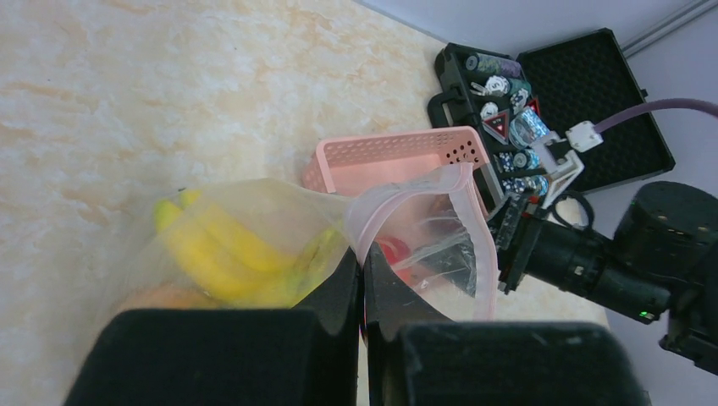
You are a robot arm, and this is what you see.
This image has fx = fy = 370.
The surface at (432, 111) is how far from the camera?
Approximately 0.658 meters.
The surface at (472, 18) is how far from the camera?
Approximately 0.742 meters.
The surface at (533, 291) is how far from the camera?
Approximately 0.660 meters.
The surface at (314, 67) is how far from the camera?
Approximately 0.563 meters.
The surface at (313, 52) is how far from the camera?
Approximately 0.572 meters.
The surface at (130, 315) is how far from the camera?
Approximately 0.034 meters.
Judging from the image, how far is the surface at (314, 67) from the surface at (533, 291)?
Approximately 0.542 meters.
